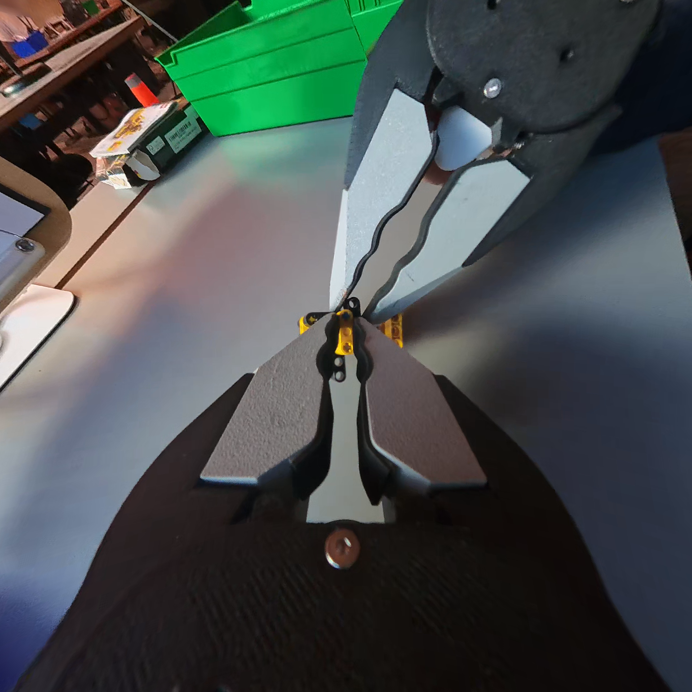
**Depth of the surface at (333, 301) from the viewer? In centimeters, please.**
about 15.9 centimeters

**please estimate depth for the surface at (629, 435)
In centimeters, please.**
about 13.4 centimeters

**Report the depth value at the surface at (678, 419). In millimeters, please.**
about 132 millimeters

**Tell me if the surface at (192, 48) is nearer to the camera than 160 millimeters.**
no

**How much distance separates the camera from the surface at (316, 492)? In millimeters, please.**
about 160 millimeters

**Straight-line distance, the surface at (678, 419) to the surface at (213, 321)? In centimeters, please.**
about 29.8 centimeters

